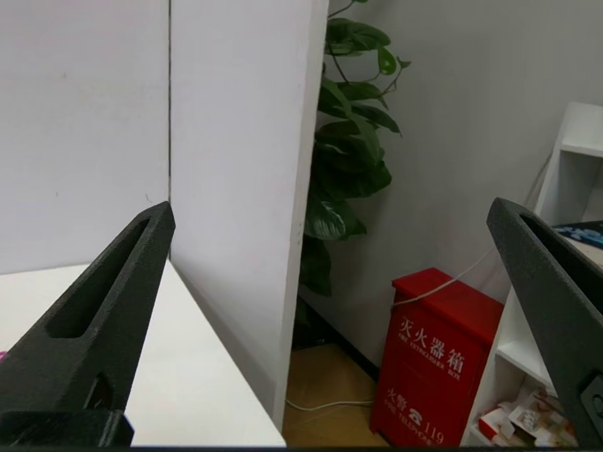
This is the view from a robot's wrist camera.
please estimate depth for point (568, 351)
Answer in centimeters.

8.8cm

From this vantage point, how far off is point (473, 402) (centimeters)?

101.8cm

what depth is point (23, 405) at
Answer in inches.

2.5in

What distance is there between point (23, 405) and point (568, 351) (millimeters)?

105mm

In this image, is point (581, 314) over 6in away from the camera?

No

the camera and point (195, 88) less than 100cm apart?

Yes

